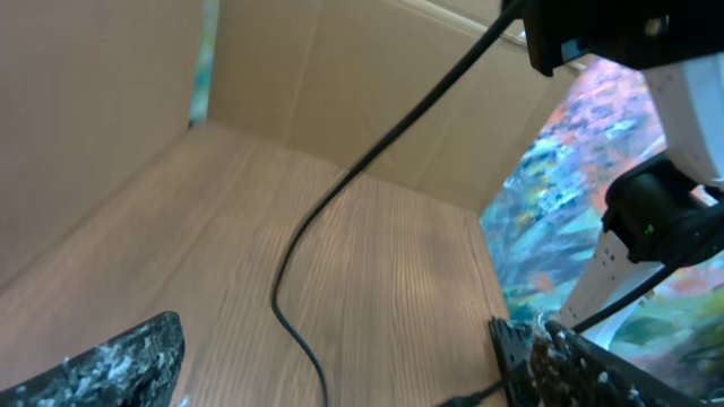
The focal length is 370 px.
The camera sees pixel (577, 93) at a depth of 0.88 meters.
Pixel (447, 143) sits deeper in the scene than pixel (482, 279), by 0.13 meters.
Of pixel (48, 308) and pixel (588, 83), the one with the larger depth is pixel (588, 83).
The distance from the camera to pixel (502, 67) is 0.85 meters.
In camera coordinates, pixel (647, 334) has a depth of 1.26 meters.
